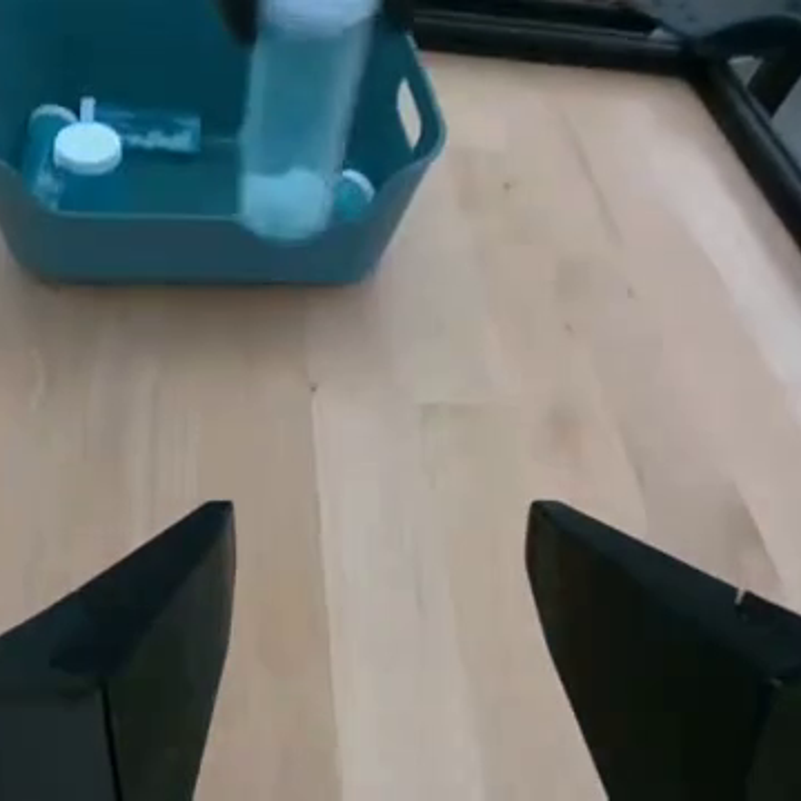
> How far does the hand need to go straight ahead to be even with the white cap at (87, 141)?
220 mm
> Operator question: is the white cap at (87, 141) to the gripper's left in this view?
yep
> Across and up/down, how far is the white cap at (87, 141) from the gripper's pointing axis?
103 mm left, 53 mm up
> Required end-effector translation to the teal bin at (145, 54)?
96 mm left, 95 mm up, 313 mm forward
